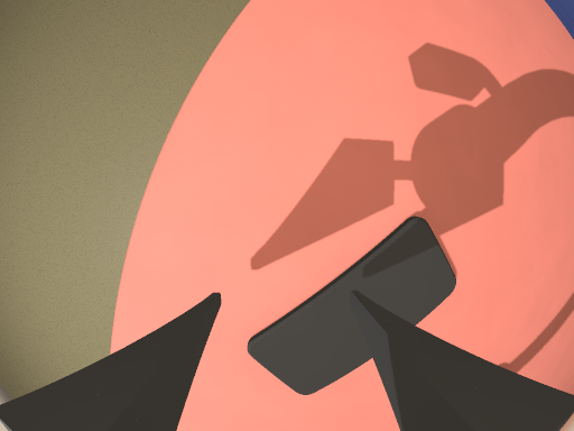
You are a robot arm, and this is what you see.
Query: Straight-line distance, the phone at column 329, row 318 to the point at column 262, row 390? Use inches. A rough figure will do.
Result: about 3 inches
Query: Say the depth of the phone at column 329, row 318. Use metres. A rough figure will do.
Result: about 0.14 metres
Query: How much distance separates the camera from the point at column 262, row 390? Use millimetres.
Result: about 156 millimetres
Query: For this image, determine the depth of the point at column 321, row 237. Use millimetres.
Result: about 140 millimetres
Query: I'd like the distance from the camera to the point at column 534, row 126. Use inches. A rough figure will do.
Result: about 5 inches
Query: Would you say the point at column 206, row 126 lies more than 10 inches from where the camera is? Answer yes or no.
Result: no
